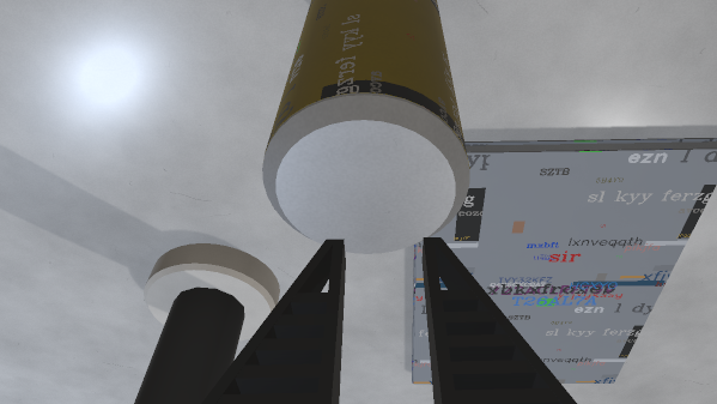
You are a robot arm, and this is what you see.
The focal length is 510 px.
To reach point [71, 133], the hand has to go left.
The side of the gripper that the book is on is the right.
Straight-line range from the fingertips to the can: 3.2 cm.
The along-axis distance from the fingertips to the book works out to 14.9 cm.
